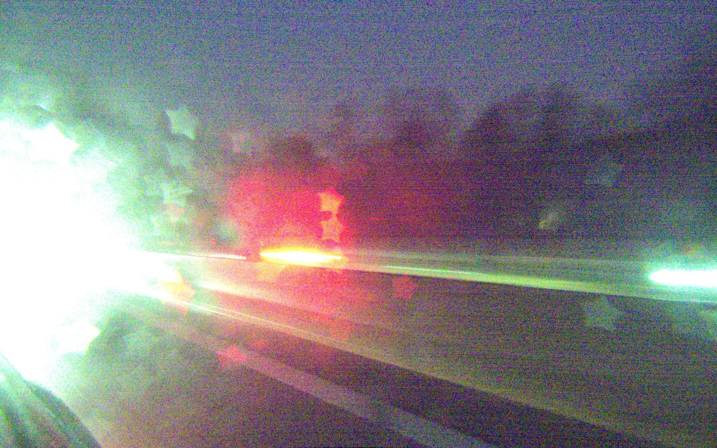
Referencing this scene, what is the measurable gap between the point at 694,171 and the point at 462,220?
15.5 metres

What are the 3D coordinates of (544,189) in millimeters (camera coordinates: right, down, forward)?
(15290, -2544, 29761)

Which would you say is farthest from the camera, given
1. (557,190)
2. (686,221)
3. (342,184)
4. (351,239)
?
(342,184)

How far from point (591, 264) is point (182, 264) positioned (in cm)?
2300

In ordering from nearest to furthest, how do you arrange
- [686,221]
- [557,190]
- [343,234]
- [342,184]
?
[686,221], [557,190], [343,234], [342,184]

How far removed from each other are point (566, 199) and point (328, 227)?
24935mm

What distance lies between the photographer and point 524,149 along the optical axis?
3280 centimetres

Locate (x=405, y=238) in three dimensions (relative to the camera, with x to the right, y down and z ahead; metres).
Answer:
(4.96, 1.46, 35.18)

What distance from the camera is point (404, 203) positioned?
39.4m

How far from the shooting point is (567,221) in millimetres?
27033

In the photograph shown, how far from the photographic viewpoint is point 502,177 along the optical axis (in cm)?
3543

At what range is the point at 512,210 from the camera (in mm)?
29875

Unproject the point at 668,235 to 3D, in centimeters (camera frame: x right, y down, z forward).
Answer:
(1955, 76, 2311)

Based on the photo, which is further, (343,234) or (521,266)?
(343,234)

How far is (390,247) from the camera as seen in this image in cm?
3376

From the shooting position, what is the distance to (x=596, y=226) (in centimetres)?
2603

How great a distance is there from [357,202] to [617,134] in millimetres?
26416

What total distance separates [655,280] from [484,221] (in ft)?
41.7

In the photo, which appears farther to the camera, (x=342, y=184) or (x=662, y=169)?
(x=342, y=184)

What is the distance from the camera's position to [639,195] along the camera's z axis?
81.8 feet

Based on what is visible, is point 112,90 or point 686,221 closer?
point 112,90

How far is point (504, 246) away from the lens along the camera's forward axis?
26983 millimetres

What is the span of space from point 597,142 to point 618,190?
11.9 meters
